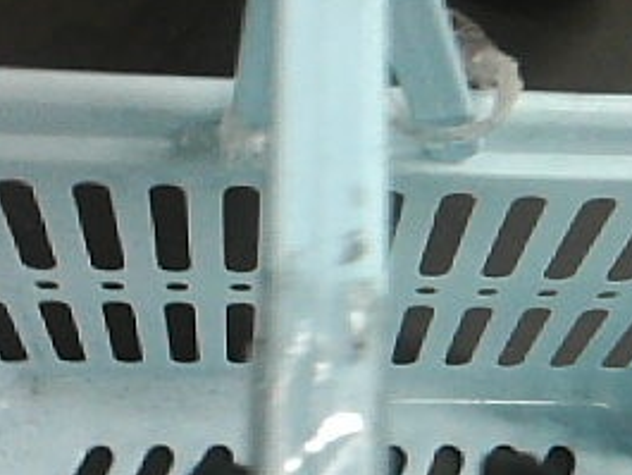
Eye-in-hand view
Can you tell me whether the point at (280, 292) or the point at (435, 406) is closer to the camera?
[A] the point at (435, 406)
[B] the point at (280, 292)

B

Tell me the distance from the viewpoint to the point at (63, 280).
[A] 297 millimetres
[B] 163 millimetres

A

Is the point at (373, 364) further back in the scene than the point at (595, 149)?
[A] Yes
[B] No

B

